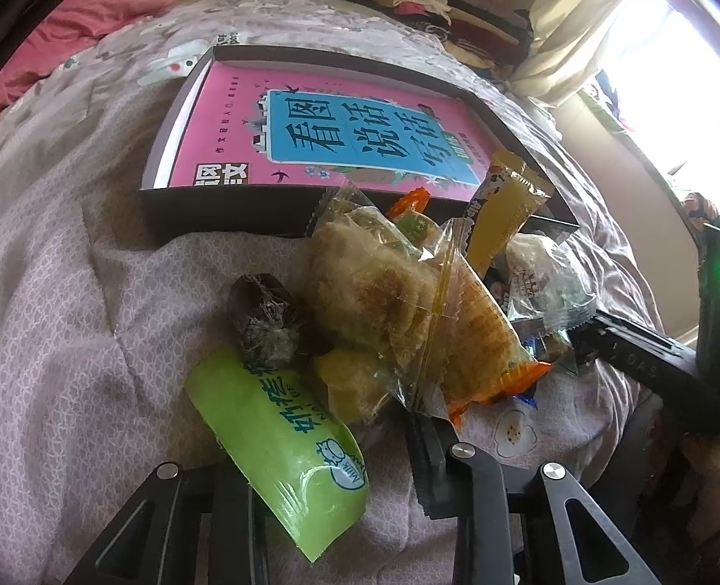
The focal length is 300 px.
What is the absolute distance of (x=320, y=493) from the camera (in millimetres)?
67

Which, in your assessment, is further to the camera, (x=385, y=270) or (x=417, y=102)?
(x=417, y=102)

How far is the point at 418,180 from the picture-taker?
0.198 metres

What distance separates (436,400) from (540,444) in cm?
9.9

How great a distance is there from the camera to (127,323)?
8.7 cm

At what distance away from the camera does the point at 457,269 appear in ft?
0.317

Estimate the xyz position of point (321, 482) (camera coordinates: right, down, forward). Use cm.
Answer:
(-1.1, 5.1, 7.0)

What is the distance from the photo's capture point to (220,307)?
0.112 m

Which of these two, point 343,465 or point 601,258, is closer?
point 343,465

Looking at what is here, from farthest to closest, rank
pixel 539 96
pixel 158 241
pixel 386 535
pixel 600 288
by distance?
pixel 539 96, pixel 600 288, pixel 158 241, pixel 386 535

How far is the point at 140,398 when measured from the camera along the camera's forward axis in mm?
80

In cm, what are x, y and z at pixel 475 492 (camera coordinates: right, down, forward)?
(2.7, 4.6, 5.5)

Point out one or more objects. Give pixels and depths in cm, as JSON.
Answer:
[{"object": "green milk-candy pack", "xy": [281, 445], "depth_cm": 7.2}, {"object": "dark shallow box", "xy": [232, 209], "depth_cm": 11.7}, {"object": "pink book", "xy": [349, 131], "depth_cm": 20.6}]

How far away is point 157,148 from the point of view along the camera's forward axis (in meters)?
0.112

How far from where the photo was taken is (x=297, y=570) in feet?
0.238

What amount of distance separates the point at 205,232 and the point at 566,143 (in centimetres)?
194.2

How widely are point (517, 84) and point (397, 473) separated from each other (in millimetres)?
1839

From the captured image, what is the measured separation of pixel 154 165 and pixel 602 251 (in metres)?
0.436
